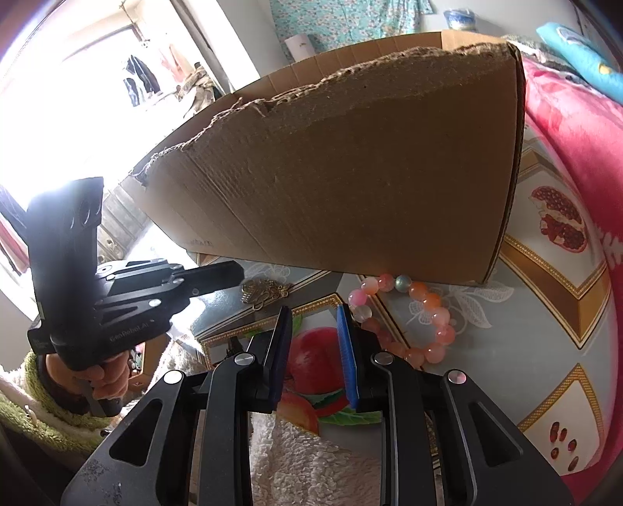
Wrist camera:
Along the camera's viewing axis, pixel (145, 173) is 5.1 inches out.
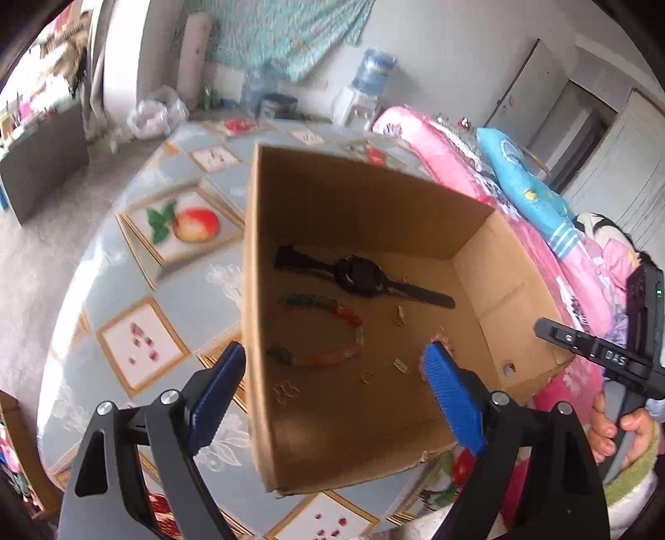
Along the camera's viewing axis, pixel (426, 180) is 9.2 inches out.
